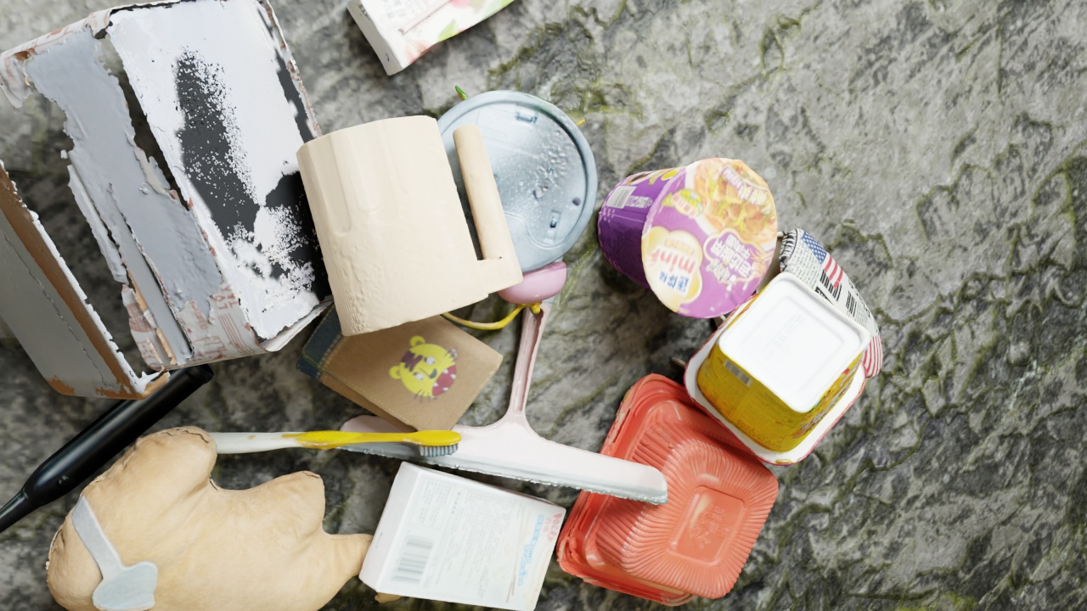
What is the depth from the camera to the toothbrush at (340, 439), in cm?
51.5
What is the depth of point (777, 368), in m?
0.520
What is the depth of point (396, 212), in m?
0.404
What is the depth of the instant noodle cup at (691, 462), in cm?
65.0
